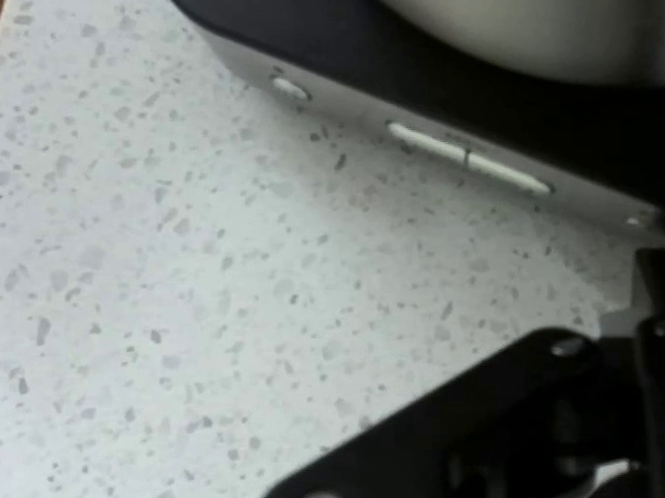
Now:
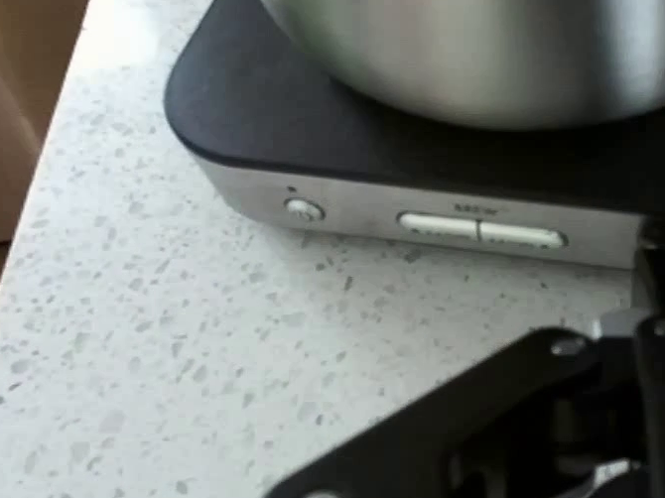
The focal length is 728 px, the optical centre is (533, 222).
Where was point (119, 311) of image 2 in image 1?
[104, 141]
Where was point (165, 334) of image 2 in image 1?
[149, 176]
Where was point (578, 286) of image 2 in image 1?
[570, 217]
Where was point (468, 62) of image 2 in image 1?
[501, 6]
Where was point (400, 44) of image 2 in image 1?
out of view
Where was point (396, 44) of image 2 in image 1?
out of view
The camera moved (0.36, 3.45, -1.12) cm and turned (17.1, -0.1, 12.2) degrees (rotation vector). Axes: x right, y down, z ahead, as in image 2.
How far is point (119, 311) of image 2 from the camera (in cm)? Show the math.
In image 1: (104, 141)
Lens distortion: small
Without the rotation = (104, 141) rotated by (-17.1, 0.1, -12.2) degrees = (109, 455)
Parallax in y = 455 − 311 = 144 px
Pixels from centre = 455 − 222 = 233 px
Depth = (focal length × move down − pixels from centre × move ahead) ÷ parallax = (728 × 3.45 − 233 × (-1.12)) ÷ 144 = (2511.6 − (-260.96)) ÷ 144 = 2772.56 ÷ 144 = 19.3 cm
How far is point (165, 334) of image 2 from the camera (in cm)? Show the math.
In image 1: (149, 176)
Lens distortion: small
Without the rotation = (149, 176) rotated by (-17.1, 0.1, -12.2) degrees = (157, 482)
Parallax in y = 482 − 334 = 148 px
Pixels from centre = 482 − 222 = 260 px
Depth = (focal length × move down − pixels from centre × move ahead) ÷ parallax = (728 × 3.45 − 260 × (-1.12)) ÷ 148 = (2511.6 − (-291.2)) ÷ 148 = 2802.8 ÷ 148 = 18.9 cm
